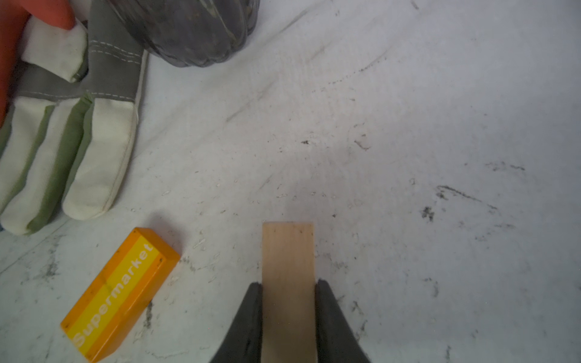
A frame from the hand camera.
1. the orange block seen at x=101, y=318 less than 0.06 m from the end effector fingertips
no
